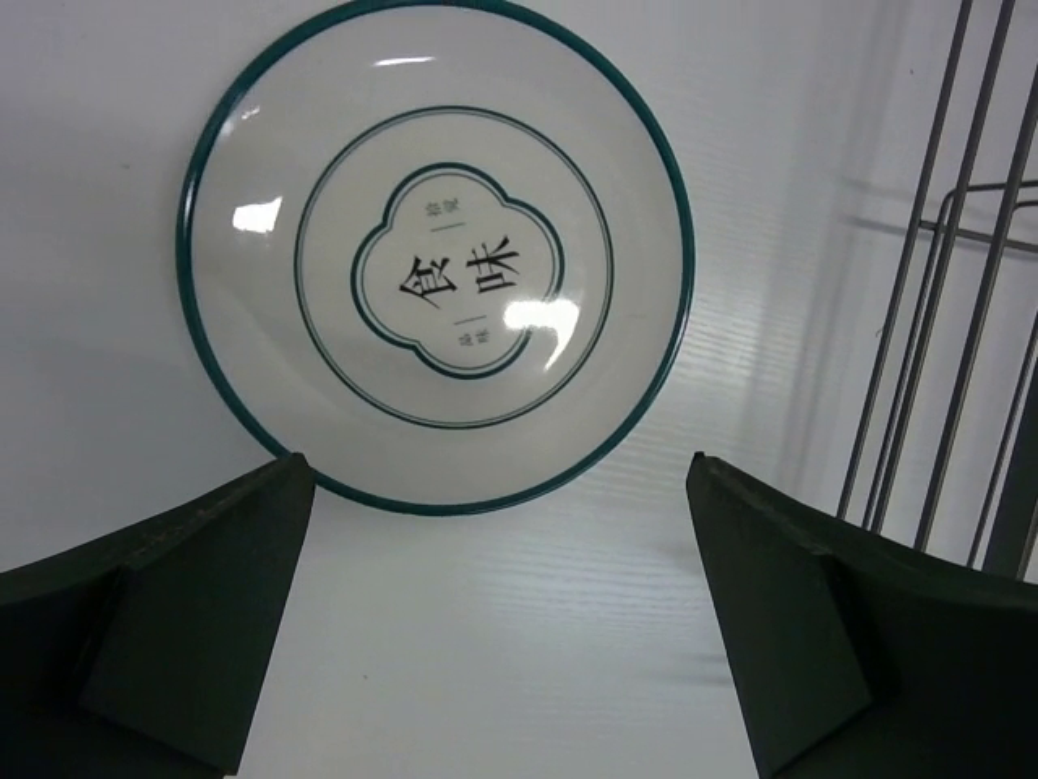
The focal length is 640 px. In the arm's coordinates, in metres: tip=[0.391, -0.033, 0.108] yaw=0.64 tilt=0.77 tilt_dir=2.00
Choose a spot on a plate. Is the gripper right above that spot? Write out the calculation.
Plate: pixel (433, 226)
Where the gripper would land: (457, 410)
Offset right in the image ≈ -0.006 m
Offset up in the image ≈ 0.068 m
Image right, in the arm's axes = (cos(yaw), sin(yaw)) = (cos(0.64), sin(0.64)) = (0.802, 0.597)
Image up, in the arm's axes = (-sin(yaw), cos(yaw)) = (-0.597, 0.802)
Move = offset right × image right + offset up × image up = -0.006 × (0.802, 0.597) + 0.068 × (-0.597, 0.802) = (-0.045, 0.051) m
New position = tip + move = (0.391, -0.033) + (-0.045, 0.051) = (0.346, 0.018) m
Length of the move = √((-0.045)² + 0.051²) = 0.068 m
Lined up (within 0.02 m)? 0.068 ≥ 0.02, so no
